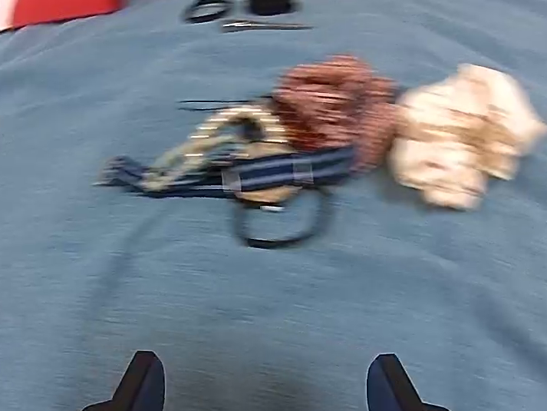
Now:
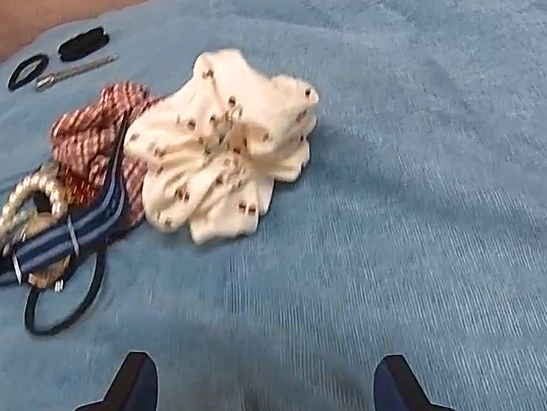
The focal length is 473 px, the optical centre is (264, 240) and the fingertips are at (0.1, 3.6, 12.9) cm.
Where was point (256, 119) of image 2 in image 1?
[512, 128]
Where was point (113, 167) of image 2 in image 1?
[352, 123]
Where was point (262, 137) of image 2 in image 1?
[507, 143]
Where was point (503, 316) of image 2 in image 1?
out of view
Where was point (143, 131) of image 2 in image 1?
[420, 106]
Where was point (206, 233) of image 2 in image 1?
[445, 200]
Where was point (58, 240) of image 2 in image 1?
[285, 169]
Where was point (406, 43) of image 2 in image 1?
out of view
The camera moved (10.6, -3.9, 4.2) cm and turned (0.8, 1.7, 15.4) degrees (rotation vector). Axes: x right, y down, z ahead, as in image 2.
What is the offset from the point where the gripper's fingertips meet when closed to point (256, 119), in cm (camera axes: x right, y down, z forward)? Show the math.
Same point in image 1: (512, 128)
Lens distortion: too large to triangulate
Depth by eye ≈ 17.9 cm
Right of the camera = (x − centre x) × depth / focal length = (256 − 264) × 17.9 / 473 = -0.3 cm
Down from the camera = (y − centre y) × depth / focal length = (119 − 240) × 17.9 / 473 = -4.6 cm
From the fingertips = (right, down, depth) − fingertips = (-0.3, -4.6, 17.9) − (0.1, 3.6, 12.9) = (-0.4, -8.2, 5.0) cm
Between the fingers? no
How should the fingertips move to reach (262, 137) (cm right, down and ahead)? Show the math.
Same point in image 1: (507, 143)
Lens distortion: too large to triangulate
Depth by eye ≈ 18.9 cm
Right of the camera = (x − centre x) × depth / focal length = (262 − 264) × 18.9 / 473 = -0.1 cm
Down from the camera = (y − centre y) × depth / focal length = (137 − 240) × 18.9 / 473 = -4.1 cm
From the fingertips = (right, down, depth) − fingertips = (-0.1, -4.1, 18.9) − (0.1, 3.6, 12.9) = (-0.2, -7.7, 6.0) cm
Between the fingers? no
